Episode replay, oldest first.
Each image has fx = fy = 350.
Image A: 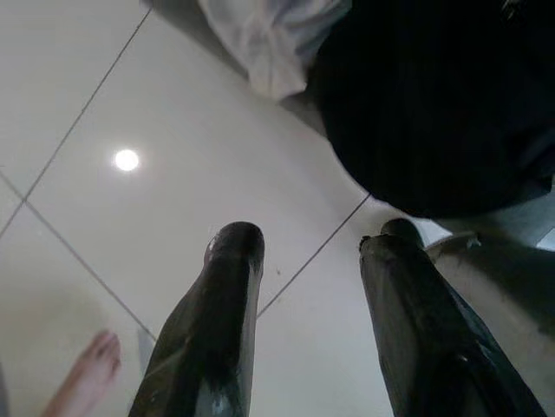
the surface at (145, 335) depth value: 79.2 cm
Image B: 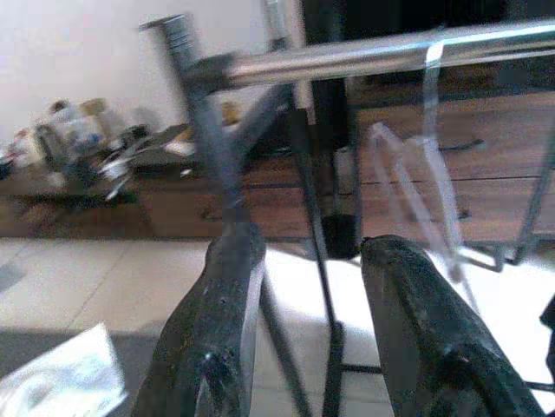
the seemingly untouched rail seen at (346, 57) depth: 21.7 cm
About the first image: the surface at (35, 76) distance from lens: 83.9 cm
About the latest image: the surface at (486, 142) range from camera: 83.4 cm
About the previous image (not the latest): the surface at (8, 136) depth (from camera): 85.5 cm
